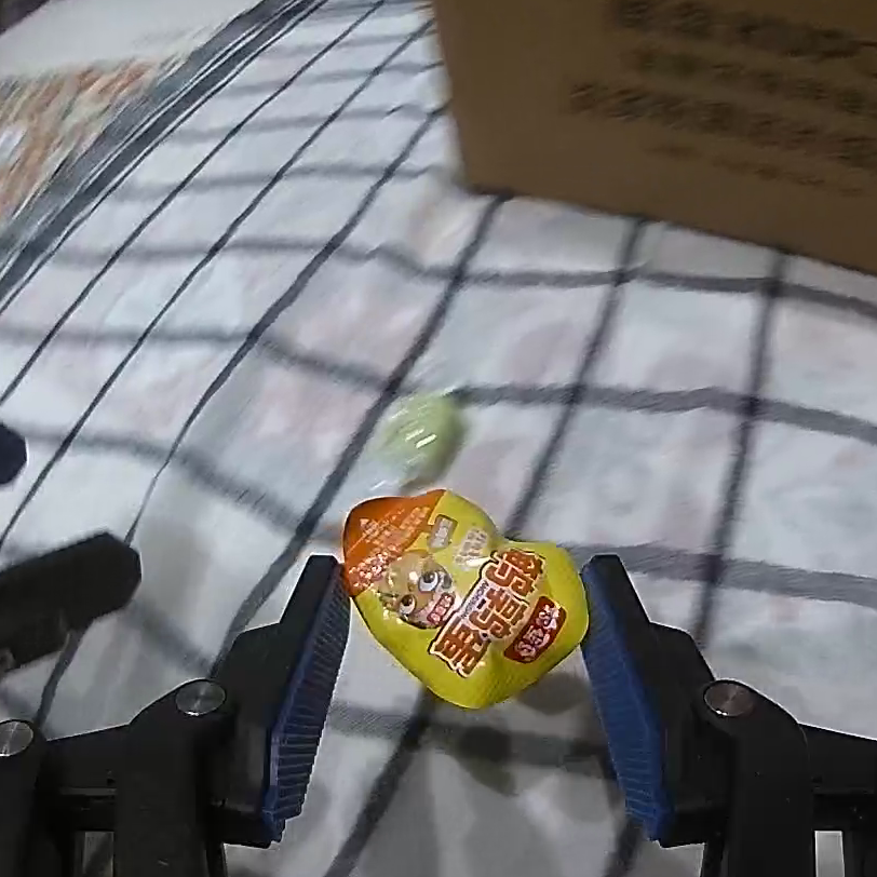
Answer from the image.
If a depth image from this camera shows near things brighter, would the snack packet located at column 464, row 611 appear brighter than the small wrapped candy located at column 421, row 433?
yes
Once the photo is flipped left to right, which side of the frame holds the cardboard box located at column 767, row 39, left or right?
left
